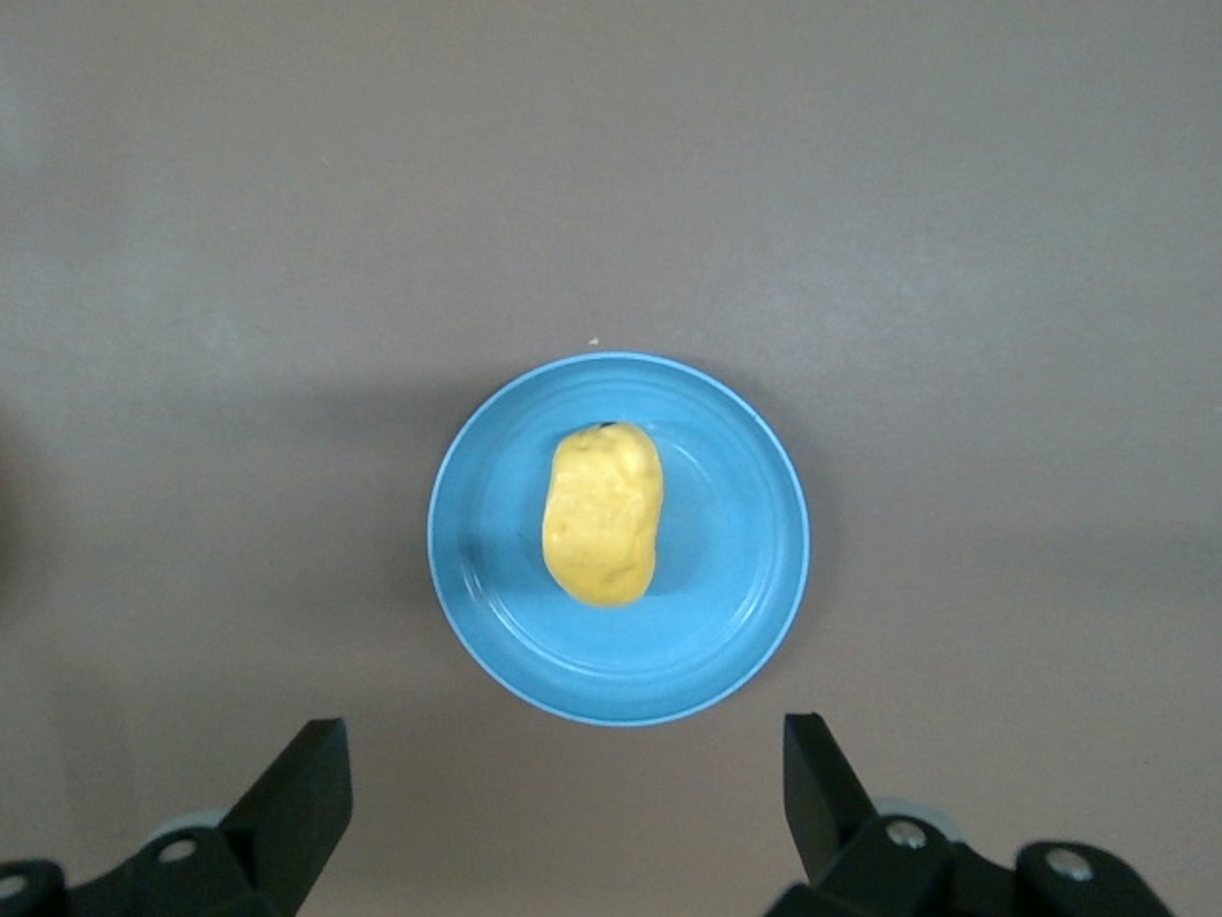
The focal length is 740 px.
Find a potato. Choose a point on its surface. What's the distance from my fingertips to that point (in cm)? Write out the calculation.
Where the fingertips would meet: at (566, 730), depth ≈ 16.4 cm
Potato: at (602, 516), depth ≈ 34.7 cm
Ahead = object depth - fingertip depth = 34.7 - 16.4 = 18.3 cm
Right of the fingertips ≈ 0.5 cm
Down from the fingertips ≈ -3.4 cm
Straight-line distance = √(ahead² + right² + down²) = √(18.3² + 0.5² + (-3.4)²) = 18.6 cm
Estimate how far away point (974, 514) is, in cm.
38.0
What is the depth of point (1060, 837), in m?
0.396
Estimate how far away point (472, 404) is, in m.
0.401
